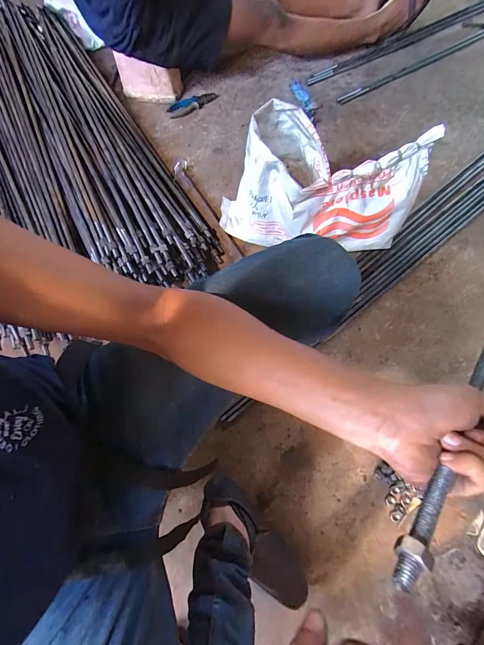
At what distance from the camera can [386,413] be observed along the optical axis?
0.223 metres

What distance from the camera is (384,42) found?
3.315 ft

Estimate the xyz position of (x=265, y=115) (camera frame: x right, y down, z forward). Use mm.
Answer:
(50, -446, 632)

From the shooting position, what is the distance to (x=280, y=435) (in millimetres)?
675

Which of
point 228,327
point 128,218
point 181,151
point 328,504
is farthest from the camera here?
point 181,151

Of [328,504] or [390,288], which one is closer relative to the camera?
[328,504]

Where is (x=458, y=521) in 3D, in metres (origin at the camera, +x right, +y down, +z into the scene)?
(0.431, 0.396, 0.585)

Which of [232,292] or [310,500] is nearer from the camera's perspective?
[232,292]

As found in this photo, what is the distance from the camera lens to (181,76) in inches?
39.34

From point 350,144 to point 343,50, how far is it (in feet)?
1.199

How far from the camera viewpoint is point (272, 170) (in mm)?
622

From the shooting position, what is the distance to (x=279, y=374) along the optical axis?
257 millimetres

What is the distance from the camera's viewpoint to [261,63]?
1.052 m

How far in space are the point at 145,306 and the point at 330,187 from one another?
1.861ft

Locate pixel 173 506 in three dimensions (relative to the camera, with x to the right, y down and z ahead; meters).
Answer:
(-0.149, 0.400, 0.638)

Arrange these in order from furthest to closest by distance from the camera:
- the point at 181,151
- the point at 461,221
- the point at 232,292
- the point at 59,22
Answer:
the point at 59,22 → the point at 181,151 → the point at 461,221 → the point at 232,292

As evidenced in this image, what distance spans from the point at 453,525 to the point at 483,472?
54.9cm

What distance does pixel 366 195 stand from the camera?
662 mm

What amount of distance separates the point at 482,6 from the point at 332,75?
0.632m

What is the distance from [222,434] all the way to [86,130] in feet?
3.138

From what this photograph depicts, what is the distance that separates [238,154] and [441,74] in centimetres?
74.6

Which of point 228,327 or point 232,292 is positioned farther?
point 232,292

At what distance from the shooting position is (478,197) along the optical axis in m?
0.840
